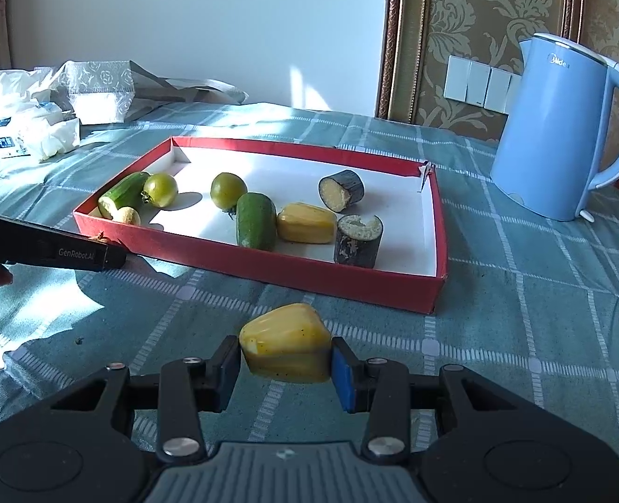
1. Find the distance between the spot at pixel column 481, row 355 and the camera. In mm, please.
Depth: 216 mm.
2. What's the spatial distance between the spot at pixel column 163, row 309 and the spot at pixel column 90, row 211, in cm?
That's roughly 14.1 cm.
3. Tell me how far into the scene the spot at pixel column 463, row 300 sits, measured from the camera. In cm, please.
Approximately 25.7 cm.
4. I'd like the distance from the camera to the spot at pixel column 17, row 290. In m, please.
That's 0.222 m.
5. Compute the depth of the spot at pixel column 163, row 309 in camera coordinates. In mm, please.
The camera is 231 mm from the spot at pixel column 163, row 309.
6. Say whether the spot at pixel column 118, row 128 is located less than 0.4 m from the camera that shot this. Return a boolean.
false
